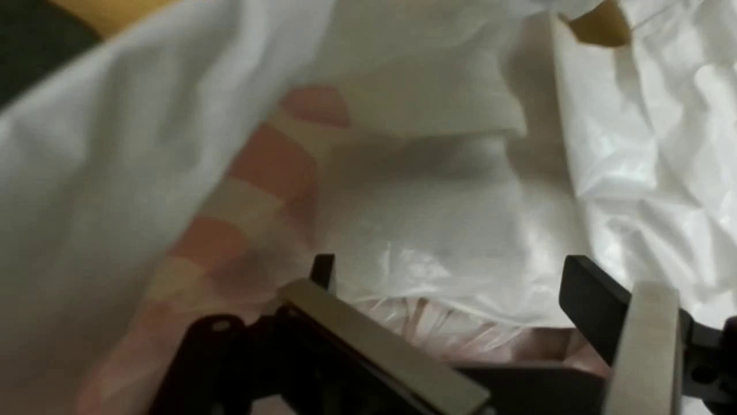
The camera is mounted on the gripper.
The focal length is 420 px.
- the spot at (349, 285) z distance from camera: 8.0 inches.
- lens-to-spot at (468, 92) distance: 8.0 inches.
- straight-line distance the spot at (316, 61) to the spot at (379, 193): 2.6 inches.
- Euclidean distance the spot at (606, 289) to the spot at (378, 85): 5.1 inches.
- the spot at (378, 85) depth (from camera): 7.9 inches.
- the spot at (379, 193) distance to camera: 7.9 inches.
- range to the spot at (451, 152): 8.2 inches.
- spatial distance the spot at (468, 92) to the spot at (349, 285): 4.3 inches.
